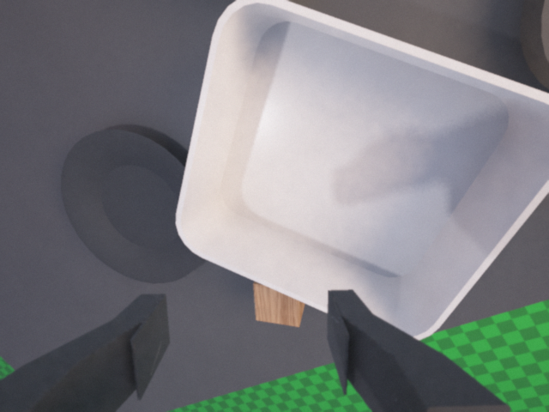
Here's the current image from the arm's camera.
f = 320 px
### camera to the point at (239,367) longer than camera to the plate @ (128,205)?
yes

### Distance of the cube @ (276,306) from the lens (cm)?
25.5 cm or so.

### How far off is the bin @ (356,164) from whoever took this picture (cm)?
I'd say 23.0 cm.

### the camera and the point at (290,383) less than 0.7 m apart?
no

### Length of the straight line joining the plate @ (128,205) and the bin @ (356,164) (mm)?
Estimated: 208 mm.

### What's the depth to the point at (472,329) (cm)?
The depth is 101.3 cm.

